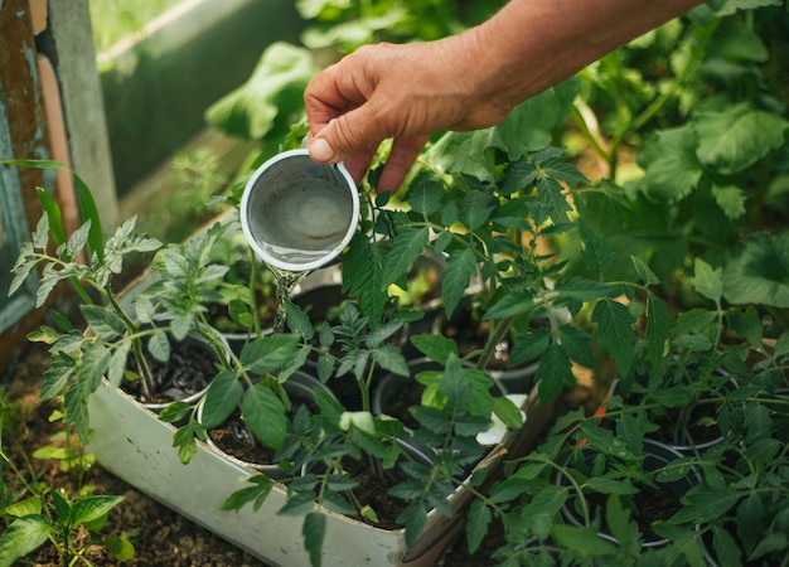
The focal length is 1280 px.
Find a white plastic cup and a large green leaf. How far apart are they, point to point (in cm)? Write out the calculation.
White plastic cup: pixel (299, 212), depth ≈ 81.8 cm
Large green leaf: pixel (265, 93), depth ≈ 105.1 cm
Offset in the image plane ≈ 11.9 cm
Depth offset = 105.1 - 81.8 = 23.3 cm
Distance = sqrt(offset in the image plane^2 + depth offset^2) = sqrt(11.9^2 + 23.3^2) = 26.2 cm
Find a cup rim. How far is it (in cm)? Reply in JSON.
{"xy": [314, 262], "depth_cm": 76.1}
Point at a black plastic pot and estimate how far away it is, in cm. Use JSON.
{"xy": [649, 464], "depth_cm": 85.7}
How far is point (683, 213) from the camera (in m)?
1.077
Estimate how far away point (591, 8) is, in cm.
73.2
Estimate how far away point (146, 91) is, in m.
1.094
